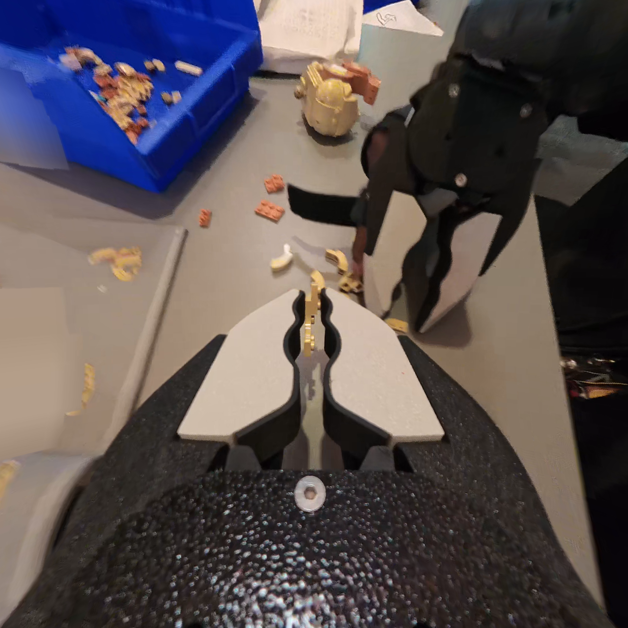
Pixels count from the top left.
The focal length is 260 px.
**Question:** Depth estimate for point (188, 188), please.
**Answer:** 25.6 cm

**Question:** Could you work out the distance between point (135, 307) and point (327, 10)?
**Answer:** 40.9 cm

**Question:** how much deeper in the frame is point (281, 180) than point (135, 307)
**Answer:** 5.1 cm

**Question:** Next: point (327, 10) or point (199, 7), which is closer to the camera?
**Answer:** point (199, 7)

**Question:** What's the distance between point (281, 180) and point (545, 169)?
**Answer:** 179.1 cm

